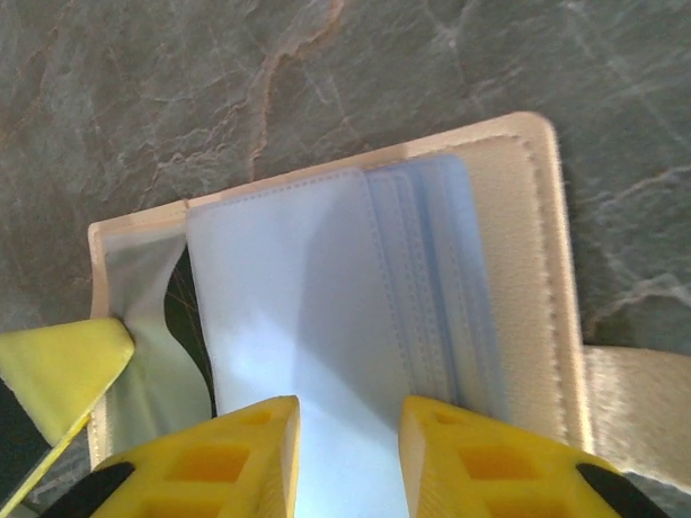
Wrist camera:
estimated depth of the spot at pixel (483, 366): 8.4 centimeters
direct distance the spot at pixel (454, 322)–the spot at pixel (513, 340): 1.2 centimeters
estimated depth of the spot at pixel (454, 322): 8.4 centimeters
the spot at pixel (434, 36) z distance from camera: 8.5 centimeters
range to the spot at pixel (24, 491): 12.3 centimeters
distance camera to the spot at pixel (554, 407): 8.1 centimeters
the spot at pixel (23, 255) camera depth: 20.8 centimeters
